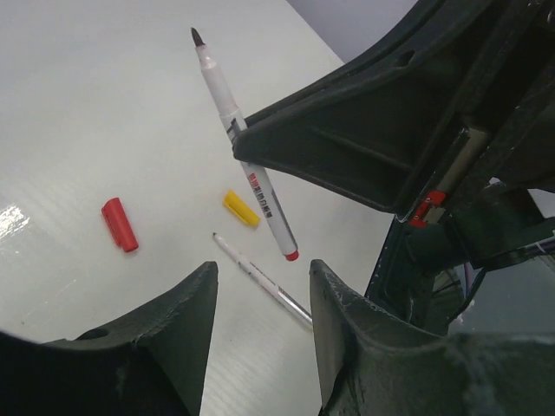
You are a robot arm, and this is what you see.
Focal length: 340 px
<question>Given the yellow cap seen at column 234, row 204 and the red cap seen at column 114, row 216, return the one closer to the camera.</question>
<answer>The red cap.</answer>
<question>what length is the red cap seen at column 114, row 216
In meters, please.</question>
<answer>0.04 meters.</answer>
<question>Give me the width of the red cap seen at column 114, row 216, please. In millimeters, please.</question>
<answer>15 millimeters.</answer>
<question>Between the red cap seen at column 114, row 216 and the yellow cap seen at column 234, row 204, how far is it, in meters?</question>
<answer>0.11 meters.</answer>
